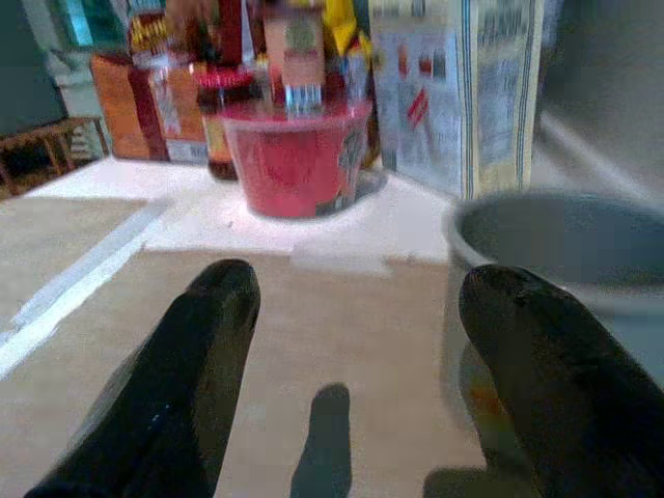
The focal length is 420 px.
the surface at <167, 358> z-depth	64 millimeters
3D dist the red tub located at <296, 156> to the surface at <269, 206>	54 millimeters
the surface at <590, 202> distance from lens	165 millimeters
